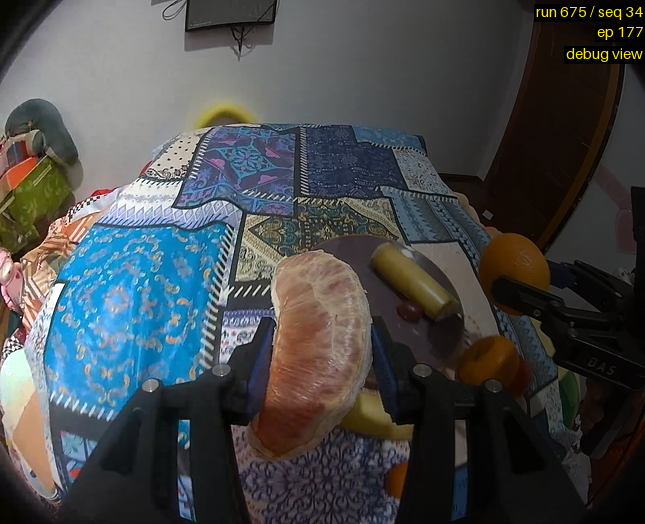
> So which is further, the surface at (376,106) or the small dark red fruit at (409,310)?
surface at (376,106)
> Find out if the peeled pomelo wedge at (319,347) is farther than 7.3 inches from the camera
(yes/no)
no
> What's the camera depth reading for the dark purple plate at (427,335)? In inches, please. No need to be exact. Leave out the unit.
9
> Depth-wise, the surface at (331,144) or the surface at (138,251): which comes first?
surface at (138,251)
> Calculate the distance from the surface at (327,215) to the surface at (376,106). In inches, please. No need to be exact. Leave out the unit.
47
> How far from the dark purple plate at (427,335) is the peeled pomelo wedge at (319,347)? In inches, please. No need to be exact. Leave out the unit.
7
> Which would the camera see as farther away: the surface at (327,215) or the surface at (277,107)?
surface at (277,107)
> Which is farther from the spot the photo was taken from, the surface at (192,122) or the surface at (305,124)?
surface at (192,122)
